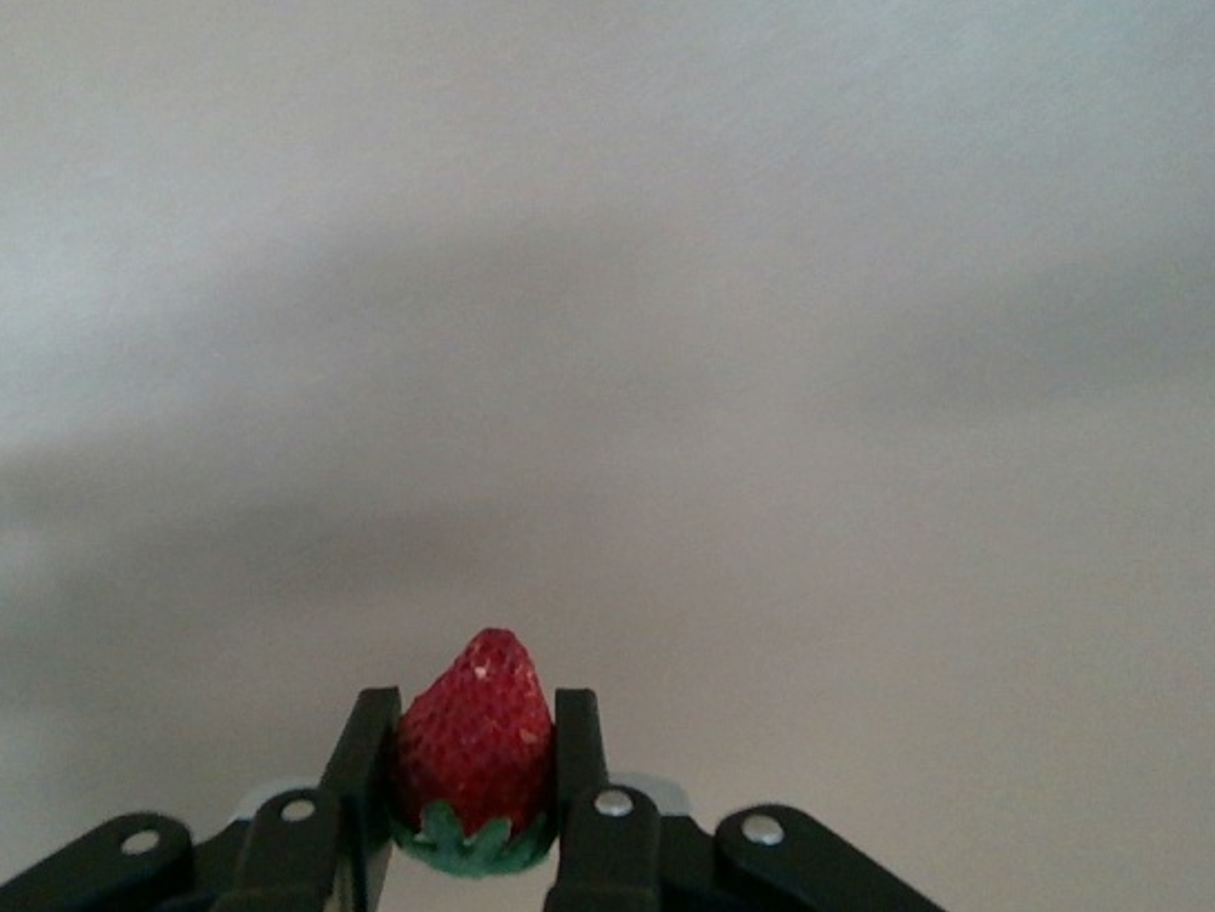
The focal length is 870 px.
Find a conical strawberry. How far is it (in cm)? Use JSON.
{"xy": [478, 739], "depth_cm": 13.5}
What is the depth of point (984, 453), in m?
0.33
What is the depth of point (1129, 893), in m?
0.38
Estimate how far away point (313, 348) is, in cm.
34.0
